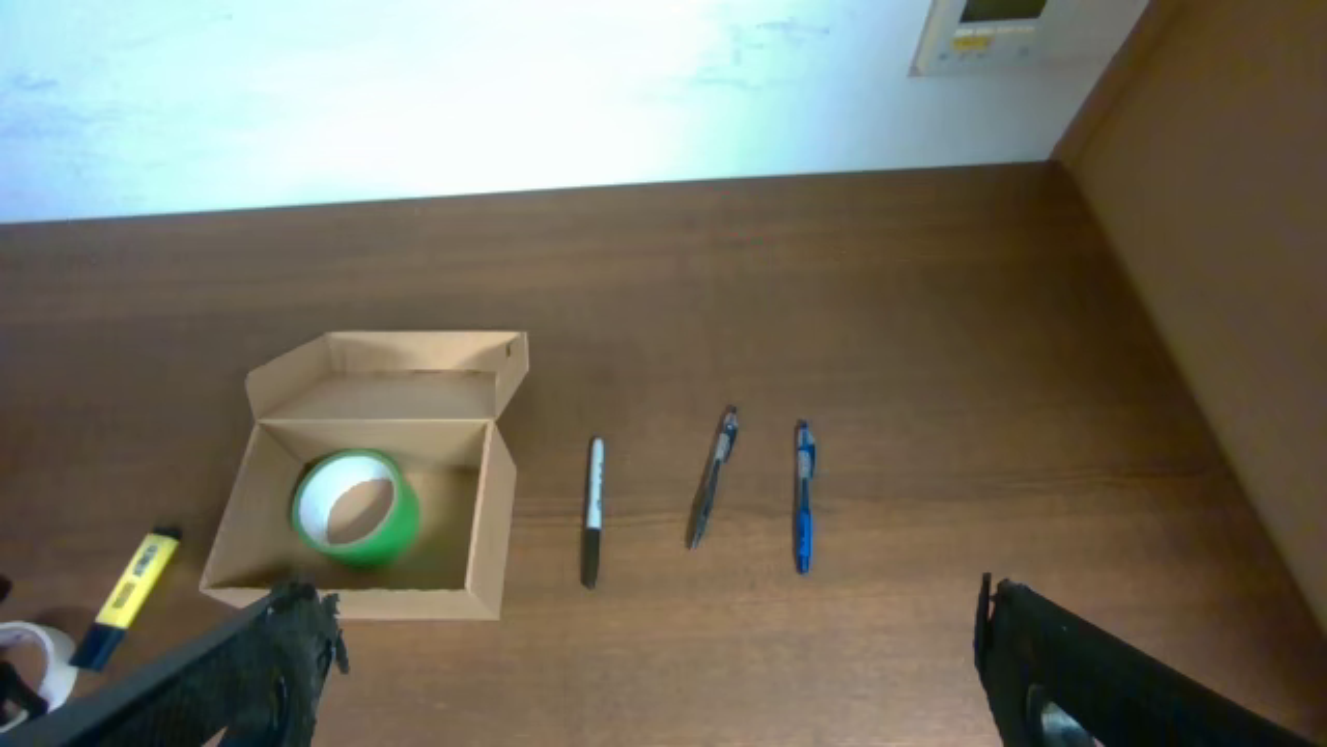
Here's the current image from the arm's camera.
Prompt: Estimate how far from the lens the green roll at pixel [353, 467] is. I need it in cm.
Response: about 58.2cm

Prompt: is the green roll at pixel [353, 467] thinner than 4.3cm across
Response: no

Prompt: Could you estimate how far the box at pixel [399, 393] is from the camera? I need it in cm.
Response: about 59.6cm

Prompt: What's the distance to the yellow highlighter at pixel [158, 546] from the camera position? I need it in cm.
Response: about 56.8cm

